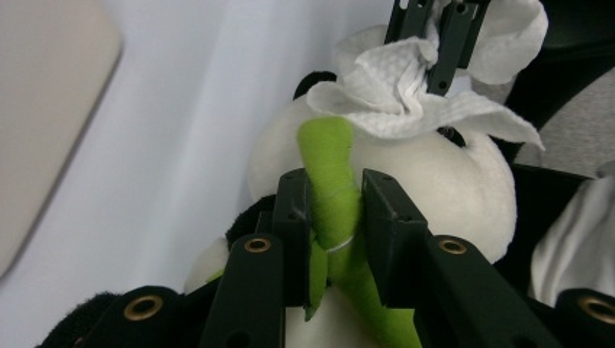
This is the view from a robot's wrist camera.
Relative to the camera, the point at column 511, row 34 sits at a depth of 4.7 in.
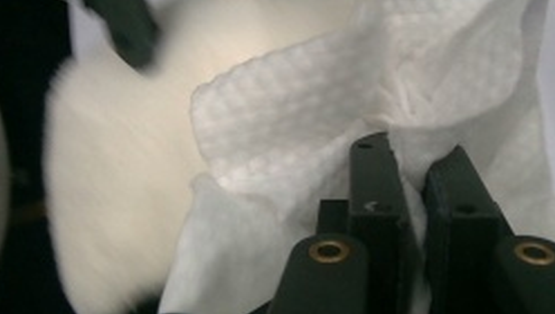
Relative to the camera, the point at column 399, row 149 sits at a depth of 3.6 in.
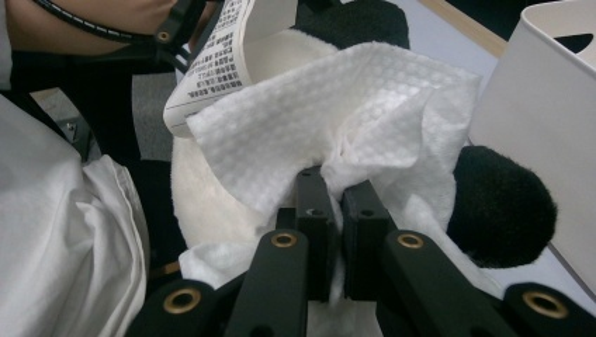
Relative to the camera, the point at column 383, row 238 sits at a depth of 3.0 in.
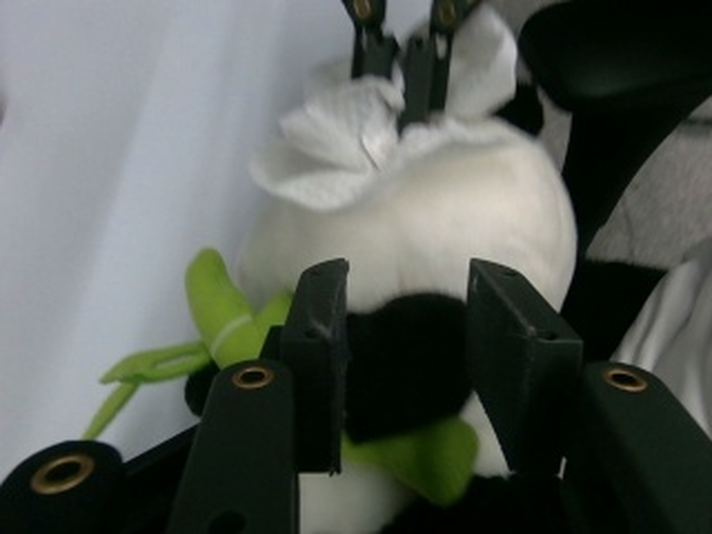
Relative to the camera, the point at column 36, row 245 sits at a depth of 10.5 in.
